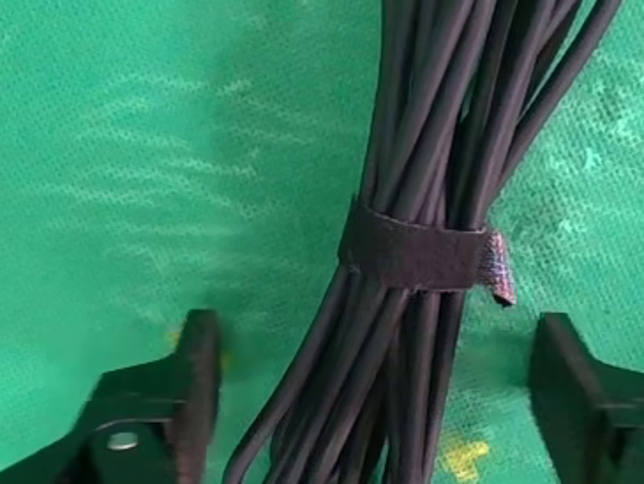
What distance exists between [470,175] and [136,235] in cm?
6.9

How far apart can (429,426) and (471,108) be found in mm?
60

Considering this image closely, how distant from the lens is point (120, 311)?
0.163m

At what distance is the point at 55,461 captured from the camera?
0.375 feet

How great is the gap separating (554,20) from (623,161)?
0.036m

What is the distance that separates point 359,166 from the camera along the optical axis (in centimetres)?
15.5

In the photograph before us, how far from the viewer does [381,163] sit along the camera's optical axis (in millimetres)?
136

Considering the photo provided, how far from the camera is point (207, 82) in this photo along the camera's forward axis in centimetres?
15.3

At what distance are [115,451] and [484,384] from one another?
8.3 cm

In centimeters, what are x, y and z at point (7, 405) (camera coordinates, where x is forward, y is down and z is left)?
(16.8, 3.6, 6.9)

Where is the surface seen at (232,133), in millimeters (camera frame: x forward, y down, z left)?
(154, -21, 18)

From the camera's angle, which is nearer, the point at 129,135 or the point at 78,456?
the point at 78,456

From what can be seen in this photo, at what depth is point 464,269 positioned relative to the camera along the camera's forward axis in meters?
0.138

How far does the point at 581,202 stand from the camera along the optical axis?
155mm

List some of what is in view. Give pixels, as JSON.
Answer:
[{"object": "data cable", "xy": [415, 258]}]

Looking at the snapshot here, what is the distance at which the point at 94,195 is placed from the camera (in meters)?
0.158

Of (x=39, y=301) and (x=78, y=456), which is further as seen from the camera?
(x=39, y=301)
